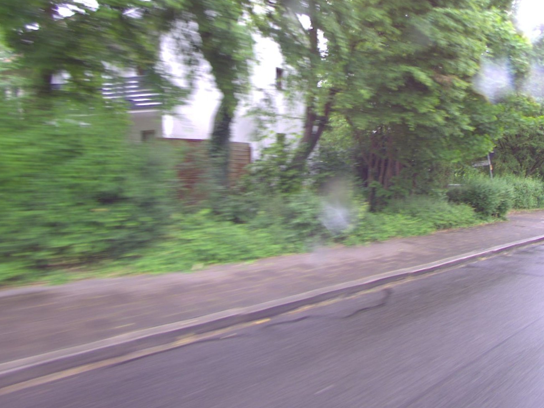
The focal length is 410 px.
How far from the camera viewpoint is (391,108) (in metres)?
9.27

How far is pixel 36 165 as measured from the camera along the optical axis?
5189 mm

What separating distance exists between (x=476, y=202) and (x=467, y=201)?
41 cm

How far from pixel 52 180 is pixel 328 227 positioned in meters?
5.54

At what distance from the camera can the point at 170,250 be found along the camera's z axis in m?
6.59

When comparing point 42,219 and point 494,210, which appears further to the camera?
point 494,210

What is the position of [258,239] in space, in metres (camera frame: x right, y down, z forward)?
(-0.25, 0.64, 7.92)

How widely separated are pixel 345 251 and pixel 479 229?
6.94m

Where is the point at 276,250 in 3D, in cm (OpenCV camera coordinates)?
(10, 86, 808)

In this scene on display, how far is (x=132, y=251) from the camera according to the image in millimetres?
6225

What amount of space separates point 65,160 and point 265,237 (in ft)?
13.4

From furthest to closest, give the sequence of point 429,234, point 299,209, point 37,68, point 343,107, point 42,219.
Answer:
point 429,234 > point 343,107 > point 299,209 > point 37,68 > point 42,219

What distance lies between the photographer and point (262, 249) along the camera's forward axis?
7742mm

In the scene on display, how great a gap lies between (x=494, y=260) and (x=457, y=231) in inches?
154

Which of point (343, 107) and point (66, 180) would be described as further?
point (343, 107)

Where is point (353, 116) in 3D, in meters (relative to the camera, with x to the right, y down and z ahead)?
(1.79, -1.84, 8.98)

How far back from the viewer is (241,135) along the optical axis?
52.4 feet

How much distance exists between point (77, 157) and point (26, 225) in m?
1.01

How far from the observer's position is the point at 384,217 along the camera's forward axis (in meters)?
11.5

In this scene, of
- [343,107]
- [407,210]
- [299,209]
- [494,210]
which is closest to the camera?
[299,209]

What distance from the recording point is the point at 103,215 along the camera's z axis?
5.72m

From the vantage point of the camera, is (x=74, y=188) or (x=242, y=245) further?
(x=242, y=245)

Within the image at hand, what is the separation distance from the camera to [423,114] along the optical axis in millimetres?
8755
